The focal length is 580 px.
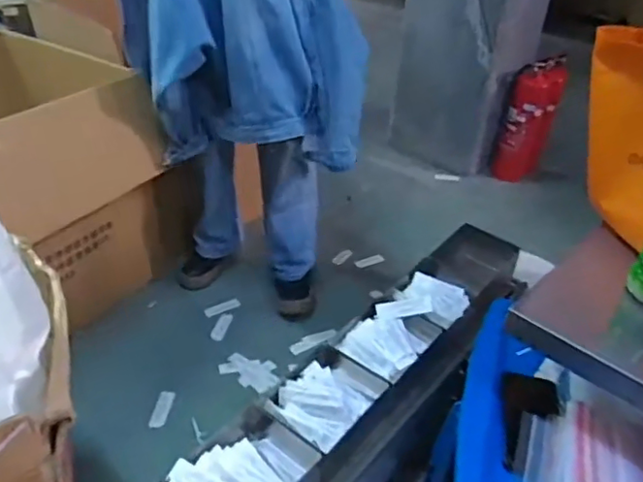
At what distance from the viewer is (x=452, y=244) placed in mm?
1255

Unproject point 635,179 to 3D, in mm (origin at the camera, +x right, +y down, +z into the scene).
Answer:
(422, -82, 751)

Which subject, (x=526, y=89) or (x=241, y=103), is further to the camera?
(x=526, y=89)

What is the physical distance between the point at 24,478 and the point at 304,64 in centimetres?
95.2

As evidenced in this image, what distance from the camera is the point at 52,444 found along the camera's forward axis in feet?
2.040

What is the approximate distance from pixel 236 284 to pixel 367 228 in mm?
489

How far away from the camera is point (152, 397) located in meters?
1.334

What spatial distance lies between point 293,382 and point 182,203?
2.955 feet

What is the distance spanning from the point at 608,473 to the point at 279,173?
103.1 cm

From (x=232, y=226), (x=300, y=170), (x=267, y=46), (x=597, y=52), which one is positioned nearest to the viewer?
(x=597, y=52)

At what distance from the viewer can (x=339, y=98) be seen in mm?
1339

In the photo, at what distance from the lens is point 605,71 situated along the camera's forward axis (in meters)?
0.752

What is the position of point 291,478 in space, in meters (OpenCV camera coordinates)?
(-0.039, 0.314, 0.777)

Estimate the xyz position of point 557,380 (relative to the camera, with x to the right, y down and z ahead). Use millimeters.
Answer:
(341, 202, 817)

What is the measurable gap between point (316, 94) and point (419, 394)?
2.297 ft

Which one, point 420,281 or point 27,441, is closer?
point 27,441

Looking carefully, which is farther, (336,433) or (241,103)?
(241,103)

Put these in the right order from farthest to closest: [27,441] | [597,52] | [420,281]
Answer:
[420,281]
[597,52]
[27,441]

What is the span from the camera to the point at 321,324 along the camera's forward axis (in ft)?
5.059

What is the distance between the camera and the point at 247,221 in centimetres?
174.7

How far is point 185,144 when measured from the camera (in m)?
1.360

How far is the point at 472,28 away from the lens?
2075mm

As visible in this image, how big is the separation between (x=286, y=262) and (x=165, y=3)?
694 millimetres
